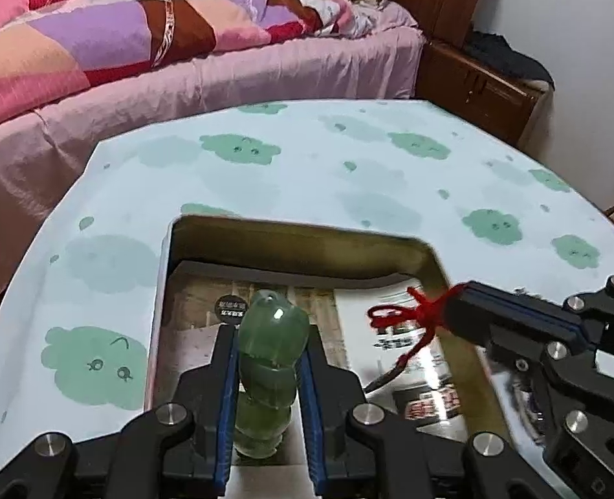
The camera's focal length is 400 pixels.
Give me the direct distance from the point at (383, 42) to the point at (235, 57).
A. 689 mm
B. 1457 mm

A

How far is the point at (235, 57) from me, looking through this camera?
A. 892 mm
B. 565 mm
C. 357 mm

A

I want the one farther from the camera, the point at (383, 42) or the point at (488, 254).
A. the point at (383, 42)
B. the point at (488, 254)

A

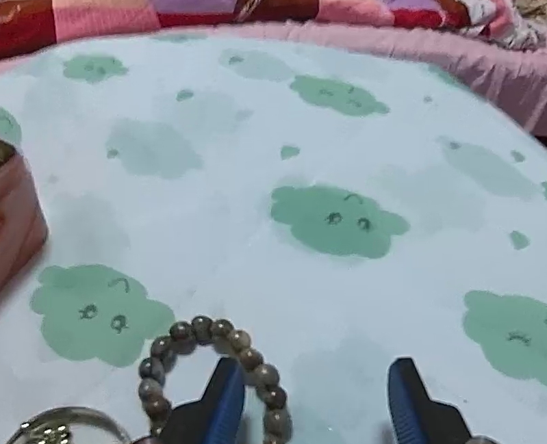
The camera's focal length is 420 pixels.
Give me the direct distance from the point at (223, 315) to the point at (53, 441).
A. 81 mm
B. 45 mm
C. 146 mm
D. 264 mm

A

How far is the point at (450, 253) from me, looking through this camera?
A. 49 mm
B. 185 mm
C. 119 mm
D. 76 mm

B

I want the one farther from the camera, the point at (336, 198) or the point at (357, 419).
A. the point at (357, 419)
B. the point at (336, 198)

B

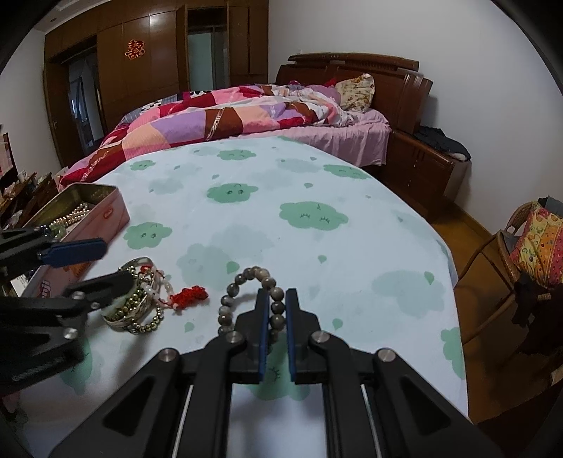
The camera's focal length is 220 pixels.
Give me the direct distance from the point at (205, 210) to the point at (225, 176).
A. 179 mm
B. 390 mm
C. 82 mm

C

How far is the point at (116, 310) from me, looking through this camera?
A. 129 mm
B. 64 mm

A

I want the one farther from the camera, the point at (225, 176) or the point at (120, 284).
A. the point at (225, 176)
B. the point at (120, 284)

A

